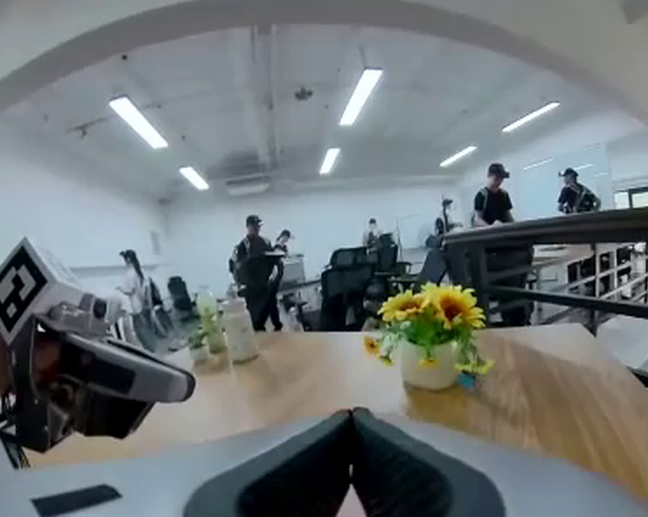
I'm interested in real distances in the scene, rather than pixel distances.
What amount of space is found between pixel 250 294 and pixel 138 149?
437.4 cm

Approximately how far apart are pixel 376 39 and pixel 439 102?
6.125ft

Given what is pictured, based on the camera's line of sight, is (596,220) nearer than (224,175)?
Yes

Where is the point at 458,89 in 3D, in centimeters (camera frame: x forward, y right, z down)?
(357.1, 207.9, -277.9)

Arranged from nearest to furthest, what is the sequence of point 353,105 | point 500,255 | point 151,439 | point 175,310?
point 151,439, point 500,255, point 353,105, point 175,310

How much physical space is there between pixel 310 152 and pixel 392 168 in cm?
183.5

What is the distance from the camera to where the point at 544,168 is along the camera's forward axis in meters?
3.976

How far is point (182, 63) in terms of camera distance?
2505mm

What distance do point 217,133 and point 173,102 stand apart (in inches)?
43.98

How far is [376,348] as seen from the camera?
375mm

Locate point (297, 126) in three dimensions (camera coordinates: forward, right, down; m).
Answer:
(4.521, -0.497, -2.357)

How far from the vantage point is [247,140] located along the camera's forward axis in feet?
15.315

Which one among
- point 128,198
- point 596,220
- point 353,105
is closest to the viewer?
point 596,220

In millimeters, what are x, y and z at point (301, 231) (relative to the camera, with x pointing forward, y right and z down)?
(5671, -491, -581)

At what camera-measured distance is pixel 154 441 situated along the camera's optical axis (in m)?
0.339

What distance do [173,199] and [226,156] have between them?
1810 millimetres

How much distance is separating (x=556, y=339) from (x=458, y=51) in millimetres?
3974

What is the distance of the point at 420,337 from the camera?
37.6 cm

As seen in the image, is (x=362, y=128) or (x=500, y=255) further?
(x=362, y=128)

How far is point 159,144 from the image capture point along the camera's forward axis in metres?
3.094

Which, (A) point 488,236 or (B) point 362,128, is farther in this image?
(B) point 362,128

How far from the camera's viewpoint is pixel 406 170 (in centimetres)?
564.8

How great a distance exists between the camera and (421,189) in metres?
5.707
